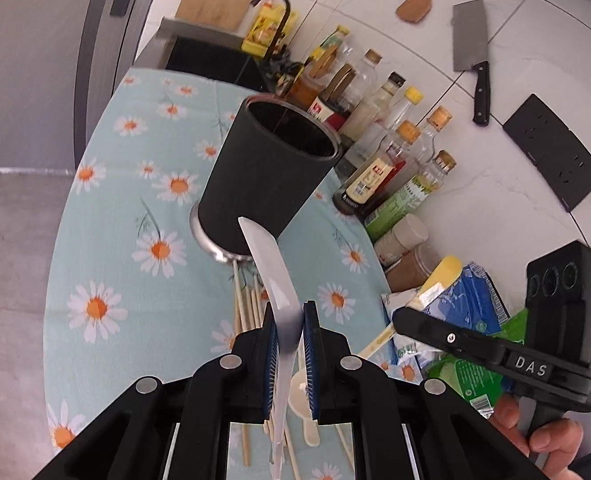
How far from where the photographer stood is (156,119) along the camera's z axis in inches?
15.64

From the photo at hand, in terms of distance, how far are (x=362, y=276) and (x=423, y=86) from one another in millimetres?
400

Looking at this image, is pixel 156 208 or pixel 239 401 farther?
pixel 156 208

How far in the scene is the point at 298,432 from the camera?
0.753 feet

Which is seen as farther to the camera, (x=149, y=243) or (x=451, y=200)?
(x=451, y=200)

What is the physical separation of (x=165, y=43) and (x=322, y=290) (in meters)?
0.86

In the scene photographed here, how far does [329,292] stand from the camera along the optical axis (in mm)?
365

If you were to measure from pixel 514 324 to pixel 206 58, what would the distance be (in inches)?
46.01

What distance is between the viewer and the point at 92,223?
0.25 meters

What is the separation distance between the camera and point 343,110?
53.8cm

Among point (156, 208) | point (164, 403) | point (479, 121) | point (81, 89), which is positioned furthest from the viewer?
point (81, 89)

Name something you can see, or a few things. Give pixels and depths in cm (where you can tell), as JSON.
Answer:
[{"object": "cleaver", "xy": [470, 48], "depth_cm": 32.8}, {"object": "tall black cup", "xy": [264, 177], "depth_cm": 23.0}, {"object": "daisy tablecloth", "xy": [123, 256], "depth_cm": 24.9}, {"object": "white ceramic spoon", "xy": [266, 256], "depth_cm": 12.7}, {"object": "wooden spatula", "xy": [417, 4]}, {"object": "blue-white bag", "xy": [468, 300], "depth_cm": 33.0}]

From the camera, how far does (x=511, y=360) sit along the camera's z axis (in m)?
0.10

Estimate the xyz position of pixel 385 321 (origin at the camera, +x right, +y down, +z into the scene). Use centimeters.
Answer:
(13.6, 12.3, 38.4)

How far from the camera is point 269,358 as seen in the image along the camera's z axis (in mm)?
85

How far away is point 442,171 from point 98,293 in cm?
48.3

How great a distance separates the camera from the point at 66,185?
107.4cm

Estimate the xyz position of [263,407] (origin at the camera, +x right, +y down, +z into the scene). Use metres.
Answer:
(-0.009, 0.048, 0.067)
